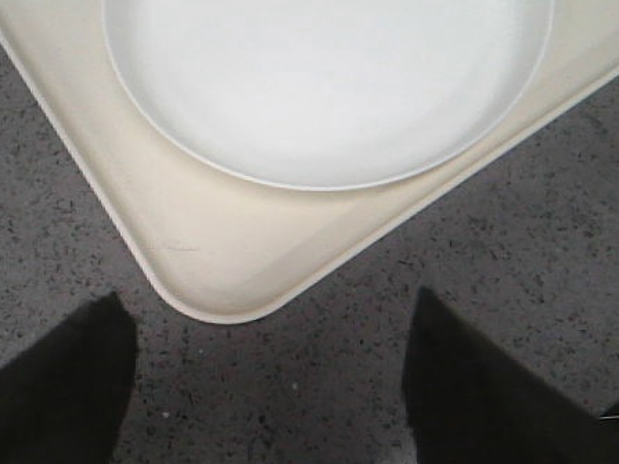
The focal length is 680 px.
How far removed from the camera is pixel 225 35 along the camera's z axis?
290 millimetres

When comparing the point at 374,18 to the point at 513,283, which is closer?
the point at 513,283

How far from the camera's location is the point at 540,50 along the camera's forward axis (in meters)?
0.269

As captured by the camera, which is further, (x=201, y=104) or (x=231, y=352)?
(x=201, y=104)

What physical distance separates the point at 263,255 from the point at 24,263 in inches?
3.68

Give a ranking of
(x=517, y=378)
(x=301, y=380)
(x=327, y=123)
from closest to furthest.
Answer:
(x=517, y=378)
(x=301, y=380)
(x=327, y=123)

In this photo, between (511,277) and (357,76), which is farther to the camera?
(357,76)

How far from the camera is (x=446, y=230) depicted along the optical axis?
0.263 metres

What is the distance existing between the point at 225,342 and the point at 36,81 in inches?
5.40

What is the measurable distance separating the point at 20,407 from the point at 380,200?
20.0 cm

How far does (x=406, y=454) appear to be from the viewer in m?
0.236

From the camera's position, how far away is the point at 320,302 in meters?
0.254

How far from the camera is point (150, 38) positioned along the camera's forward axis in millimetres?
287

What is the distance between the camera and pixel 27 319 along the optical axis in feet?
0.831

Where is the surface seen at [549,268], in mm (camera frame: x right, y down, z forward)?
(88, 13, 257)

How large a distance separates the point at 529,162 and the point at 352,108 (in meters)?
0.072

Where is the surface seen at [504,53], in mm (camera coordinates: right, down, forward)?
(80, -74, 284)

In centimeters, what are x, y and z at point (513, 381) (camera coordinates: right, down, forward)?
(2.6, 1.9, 9.1)

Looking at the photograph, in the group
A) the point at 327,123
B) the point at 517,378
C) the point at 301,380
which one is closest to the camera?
the point at 517,378

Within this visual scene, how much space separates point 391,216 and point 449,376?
0.164 metres

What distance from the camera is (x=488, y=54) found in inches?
11.22

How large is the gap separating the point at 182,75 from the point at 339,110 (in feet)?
0.226

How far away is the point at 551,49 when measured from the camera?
0.286 m
